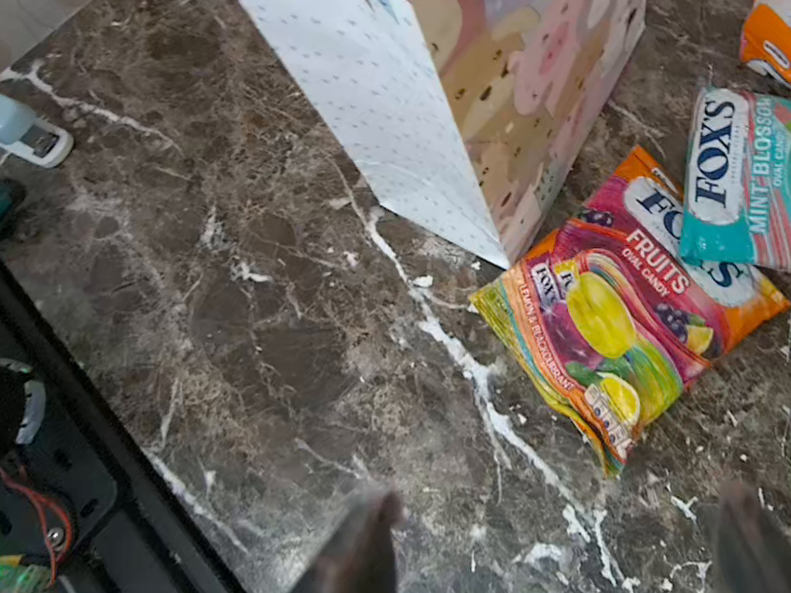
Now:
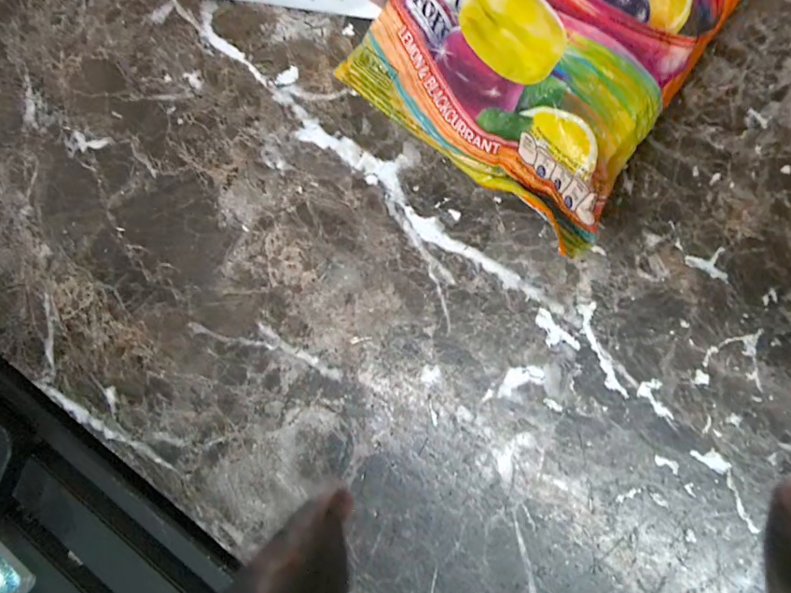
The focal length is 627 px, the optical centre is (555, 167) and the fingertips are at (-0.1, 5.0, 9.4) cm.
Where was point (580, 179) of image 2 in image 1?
[624, 427]
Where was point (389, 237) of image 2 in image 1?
[471, 420]
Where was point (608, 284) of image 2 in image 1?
[617, 501]
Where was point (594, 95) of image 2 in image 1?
[645, 377]
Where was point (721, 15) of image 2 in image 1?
[725, 350]
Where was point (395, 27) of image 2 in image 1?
[518, 282]
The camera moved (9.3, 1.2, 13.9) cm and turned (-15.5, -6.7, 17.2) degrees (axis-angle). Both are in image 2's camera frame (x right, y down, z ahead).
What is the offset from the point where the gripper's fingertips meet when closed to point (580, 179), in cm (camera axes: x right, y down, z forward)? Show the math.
Match in image 1: (624, 427)
Lens distortion: small
With the camera's turn undone = (624, 427) rotated by (15.5, 6.7, -17.2) degrees = (739, 210)
Parallax in x = 739 − 580 = 159 px
Pixels from centre = 739 − 555 = 184 px
Depth = (focal length × move right − pixels from centre × move ahead) ÷ parallax = (627 × 9.3 − 184 × 13.9) ÷ 159 = (5831.1 − 2557.6) ÷ 159 = 3273.5 ÷ 159 = 20.6 cm
Right of the camera = (x − centre x) × depth ÷ focal length = (580 − 555) × 20.6 ÷ 627 = 0.8 cm
Down from the camera = (y − centre y) × depth ÷ focal length = (179 − 167) × 20.6 ÷ 627 = 0.4 cm
From the fingertips = (right, down, depth) − fingertips = (0.8, 0.4, 20.6) − (-0.1, 5.0, 9.4) = (0.9, -4.6, 11.2) cm
Would closing now pinch that exact spot? no
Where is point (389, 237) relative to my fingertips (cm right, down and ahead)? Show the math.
Match in image 1: (471, 420)
Lens distortion: small
With the camera's turn undone = (471, 420) rotated by (15.5, 6.7, -17.2) degrees = (596, 242)
Parallax in x = 596 − 389 = 207 px
Pixels from centre = 596 − 555 = 41 px
Depth = (focal length × move right − pixels from centre × move ahead) ÷ parallax = (627 × 9.3 − 41 × 13.9) ÷ 207 = (5831.1 − 569.9) ÷ 207 = 5261.2 ÷ 207 = 25.4 cm
Right of the camera ≈ -6.7 cm
Down from the camera ≈ 2.6 cm
From the fingertips = (right, down, depth) − fingertips = (-6.7, 2.6, 25.4) − (-0.1, 5.0, 9.4) = (-6.6, -2.4, 16.0) cm
Would closing now pinch that exact spot? no
